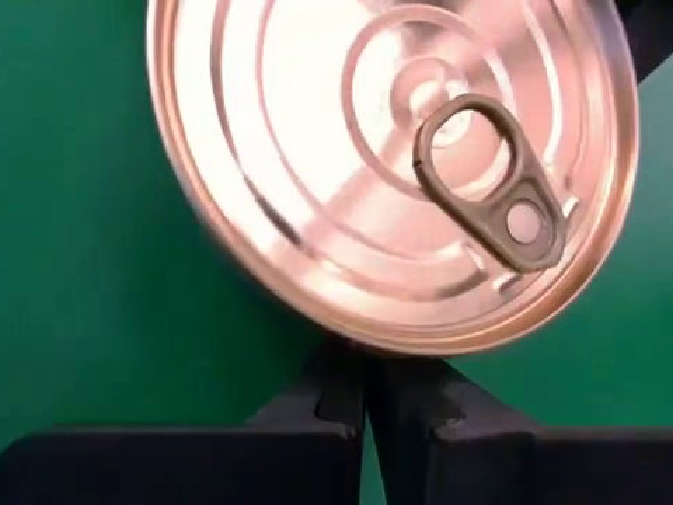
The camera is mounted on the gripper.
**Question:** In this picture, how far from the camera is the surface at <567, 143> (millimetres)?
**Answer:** 97

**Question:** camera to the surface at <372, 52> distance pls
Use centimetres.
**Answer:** 8.5

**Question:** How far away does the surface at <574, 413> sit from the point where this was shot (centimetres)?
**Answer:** 11.8

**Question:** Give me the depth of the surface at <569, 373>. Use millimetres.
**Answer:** 119

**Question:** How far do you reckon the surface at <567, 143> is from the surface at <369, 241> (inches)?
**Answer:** 2.0

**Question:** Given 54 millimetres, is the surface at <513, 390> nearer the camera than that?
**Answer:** No.

